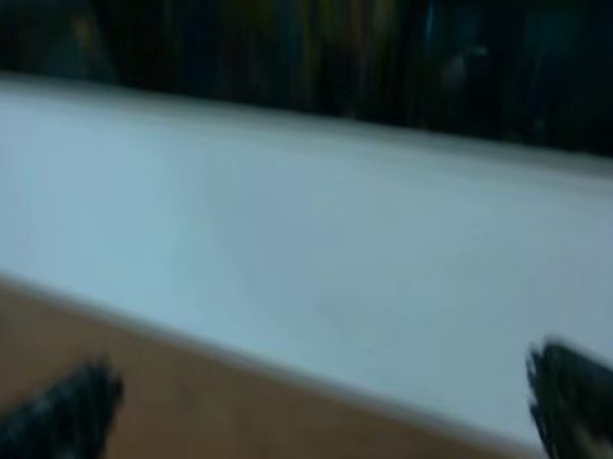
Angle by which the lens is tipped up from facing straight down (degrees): 68
